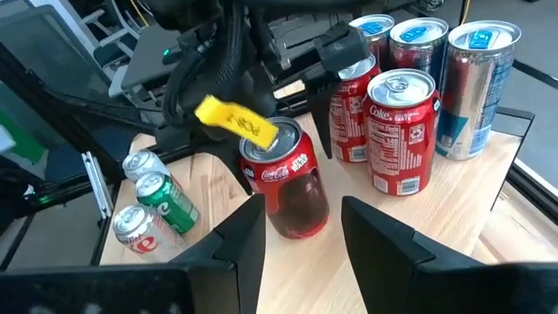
gap between jaw tips and the red Coca-Cola can seen at (292, 182)?
A. 23.4cm B. 12.6cm
Answer:
B
